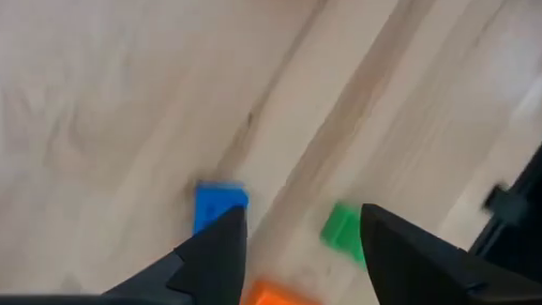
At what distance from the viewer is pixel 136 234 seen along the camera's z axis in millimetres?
221

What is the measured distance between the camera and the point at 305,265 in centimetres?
26.1

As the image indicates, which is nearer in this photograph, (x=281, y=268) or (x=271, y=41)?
(x=271, y=41)

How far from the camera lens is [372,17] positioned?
0.756ft

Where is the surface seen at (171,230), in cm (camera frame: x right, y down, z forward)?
(-6.5, 5.1, 22.7)

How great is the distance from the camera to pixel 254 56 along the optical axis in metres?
0.22

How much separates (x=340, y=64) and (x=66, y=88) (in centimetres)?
16.6

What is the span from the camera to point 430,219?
0.28 meters

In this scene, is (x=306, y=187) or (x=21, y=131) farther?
(x=306, y=187)

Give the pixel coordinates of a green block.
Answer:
(342, 226)

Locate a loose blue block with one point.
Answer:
(217, 204)

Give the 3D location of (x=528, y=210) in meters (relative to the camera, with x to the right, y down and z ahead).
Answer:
(0.226, 0.051, 0.300)

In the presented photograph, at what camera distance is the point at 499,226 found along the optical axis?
11.76 inches

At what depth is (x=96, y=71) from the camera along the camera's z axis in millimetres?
195

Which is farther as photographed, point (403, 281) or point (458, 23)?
point (458, 23)

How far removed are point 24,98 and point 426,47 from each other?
0.26 m

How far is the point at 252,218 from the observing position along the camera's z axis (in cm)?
24.0

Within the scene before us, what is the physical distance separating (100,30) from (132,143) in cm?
6.5

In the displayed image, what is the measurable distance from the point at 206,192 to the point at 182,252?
0.484 feet
